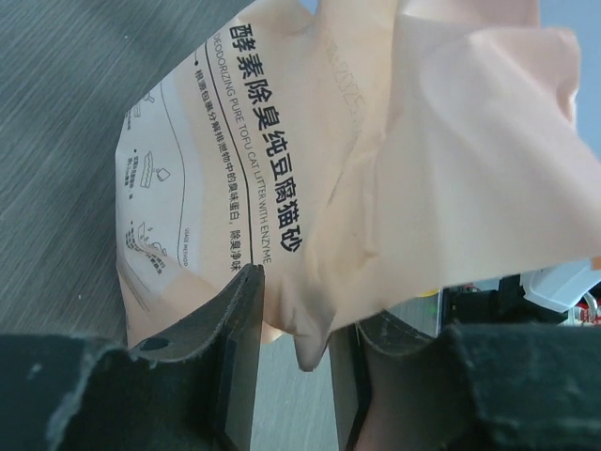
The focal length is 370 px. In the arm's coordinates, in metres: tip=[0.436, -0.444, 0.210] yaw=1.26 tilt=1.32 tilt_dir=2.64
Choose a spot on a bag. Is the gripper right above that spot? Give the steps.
Bag: pixel (380, 210)
Going straight down, the gripper lands at: (293, 272)
Error right in the image: about -0.015 m, ignoring height (the point only appears right of the landing spot because of the viewpoint)
Error up in the image: about 0.003 m
Image right, in the arm's axes = (cos(yaw), sin(yaw)) = (cos(1.26), sin(1.26)) = (0.306, 0.952)
Image up, in the arm's axes = (-sin(yaw), cos(yaw)) = (-0.952, 0.306)
Move = error right * image right + error up * image up = -0.015 * (0.306, 0.952) + 0.003 * (-0.952, 0.306) = (-0.007, -0.013) m
Target = tip + move = (0.436, -0.444) + (-0.007, -0.013) = (0.429, -0.457) m
Length of the move = sqrt((-0.007)^2 + (-0.013)^2) = 0.015 m
Lined up (within 0.02 m)? 0.015 < 0.02, so yes
